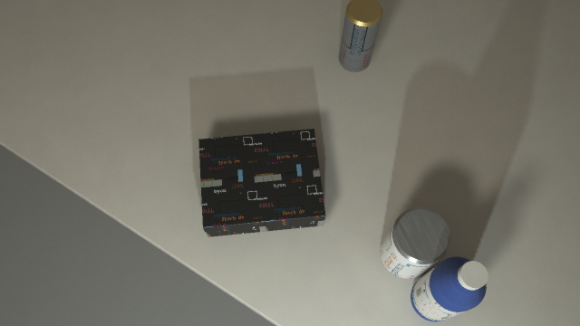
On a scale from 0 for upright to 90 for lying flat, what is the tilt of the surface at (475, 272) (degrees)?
90
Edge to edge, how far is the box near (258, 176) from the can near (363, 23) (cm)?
14
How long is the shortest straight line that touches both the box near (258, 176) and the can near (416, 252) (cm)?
9
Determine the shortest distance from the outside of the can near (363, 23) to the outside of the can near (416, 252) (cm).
27
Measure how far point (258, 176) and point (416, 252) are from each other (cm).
24
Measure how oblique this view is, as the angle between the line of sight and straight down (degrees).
22
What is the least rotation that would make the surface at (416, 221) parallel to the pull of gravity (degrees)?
90
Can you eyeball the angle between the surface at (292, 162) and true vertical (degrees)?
90
